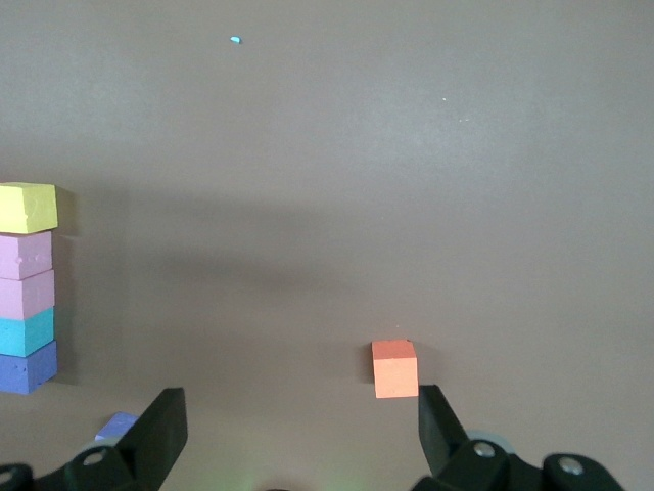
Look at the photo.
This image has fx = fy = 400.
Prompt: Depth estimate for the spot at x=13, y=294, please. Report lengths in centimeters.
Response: 55.3

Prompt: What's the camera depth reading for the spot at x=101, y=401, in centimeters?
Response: 65.2

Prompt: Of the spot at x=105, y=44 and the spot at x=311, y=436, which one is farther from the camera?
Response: spot at x=311, y=436

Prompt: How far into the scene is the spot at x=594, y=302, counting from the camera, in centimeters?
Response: 56.9

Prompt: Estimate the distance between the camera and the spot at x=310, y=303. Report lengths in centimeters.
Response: 59.5

